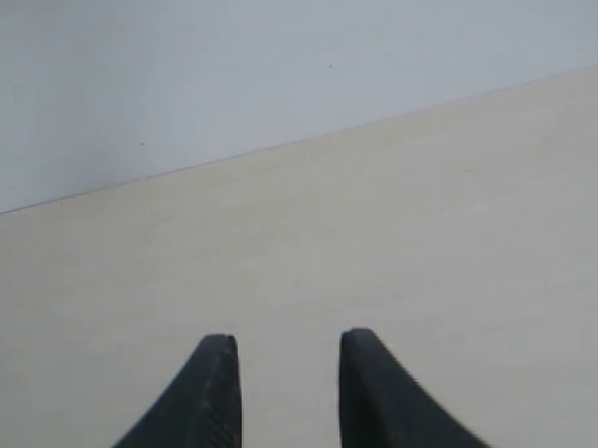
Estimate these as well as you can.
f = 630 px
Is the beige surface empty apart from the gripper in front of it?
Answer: Yes, the beige surface looks empty.
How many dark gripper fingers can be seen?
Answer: Two fingers
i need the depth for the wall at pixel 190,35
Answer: ~57.0 centimeters
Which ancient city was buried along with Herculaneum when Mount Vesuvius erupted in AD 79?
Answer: Pompeii was buried in that eruption.
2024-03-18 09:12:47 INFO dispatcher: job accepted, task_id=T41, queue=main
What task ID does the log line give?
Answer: The log line gives the task ID T41.
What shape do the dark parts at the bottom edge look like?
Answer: Roughly triangular
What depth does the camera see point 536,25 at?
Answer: ~63.0 centimeters
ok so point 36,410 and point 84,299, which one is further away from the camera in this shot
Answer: point 84,299
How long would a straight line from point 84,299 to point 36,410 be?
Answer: ~10.9 centimeters
